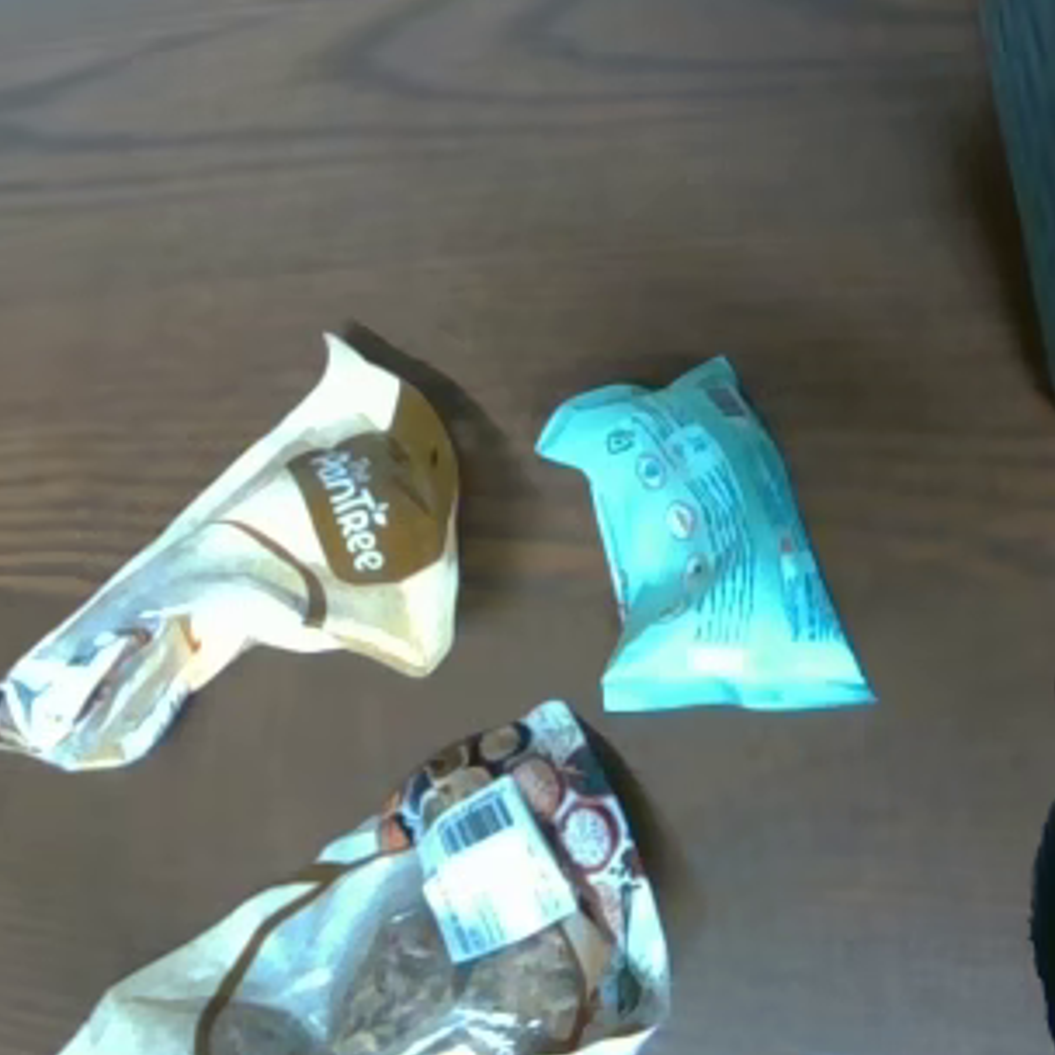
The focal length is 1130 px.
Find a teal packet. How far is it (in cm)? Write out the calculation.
Position in the image: (737, 643)
Edge pixels: (659, 395), (740, 707)
Size in pixels = sqrt((740 - 659)**2 + (707 - 395)**2) = 322 px
True size ~ 10.2 cm
Depth = focal length * true size / size in pixels = 1130 * 10.2 / 322 = 35.8 cm
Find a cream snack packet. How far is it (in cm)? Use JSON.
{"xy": [303, 556], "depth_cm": 38.3}
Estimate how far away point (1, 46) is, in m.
0.601
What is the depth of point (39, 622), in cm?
46.6
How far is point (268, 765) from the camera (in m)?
0.412
